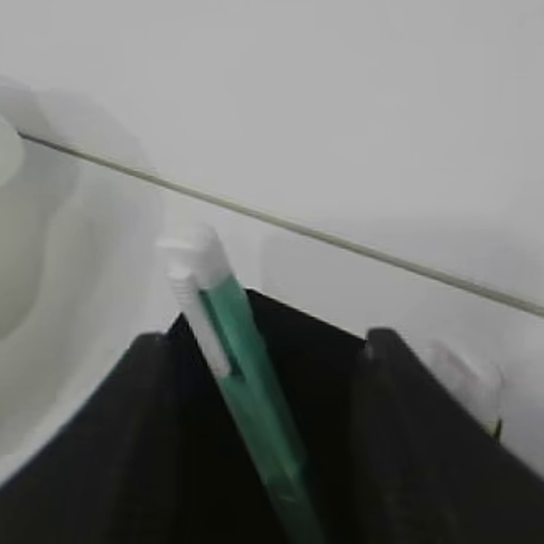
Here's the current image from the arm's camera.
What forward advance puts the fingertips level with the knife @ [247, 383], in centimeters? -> Around 5.6cm to go.
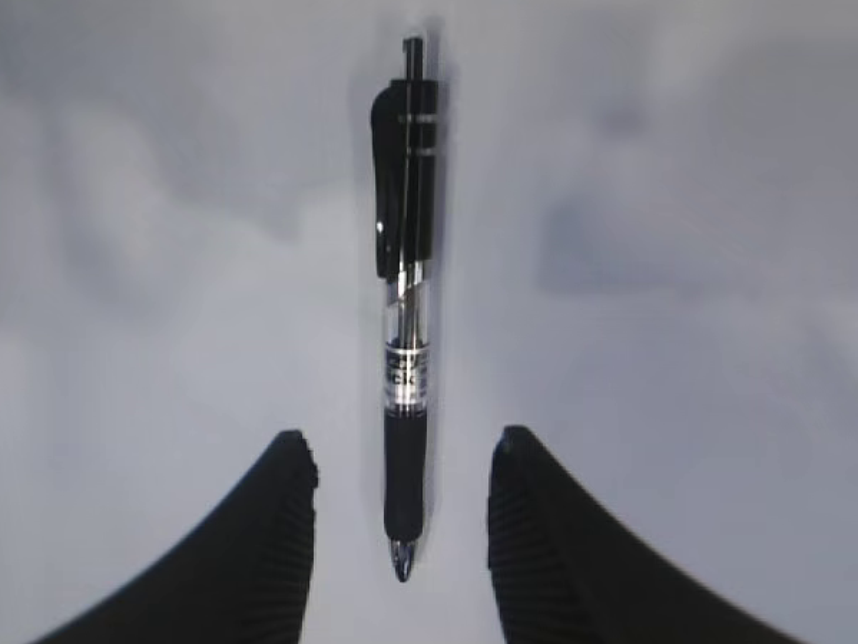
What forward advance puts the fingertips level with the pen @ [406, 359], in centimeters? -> Around 6.2cm to go.
